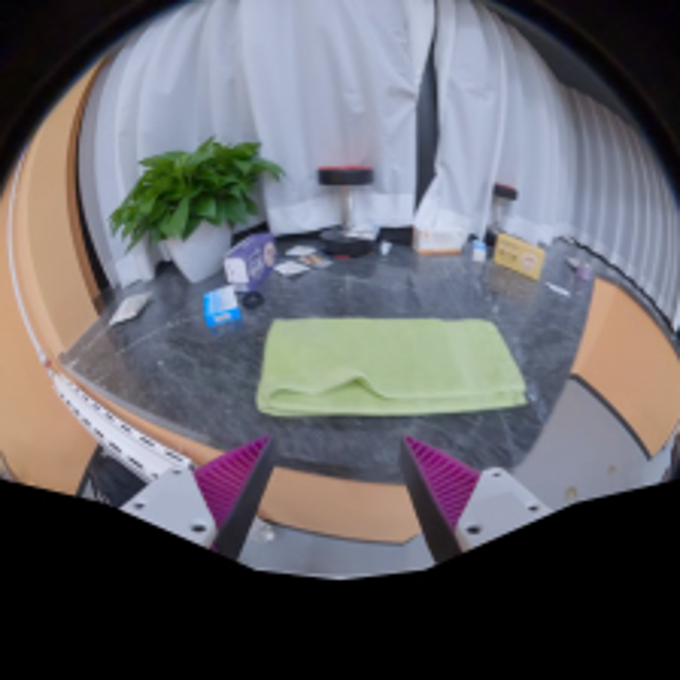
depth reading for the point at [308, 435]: 31.7 cm
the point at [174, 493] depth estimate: 7.5 cm
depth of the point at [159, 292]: 64.5 cm
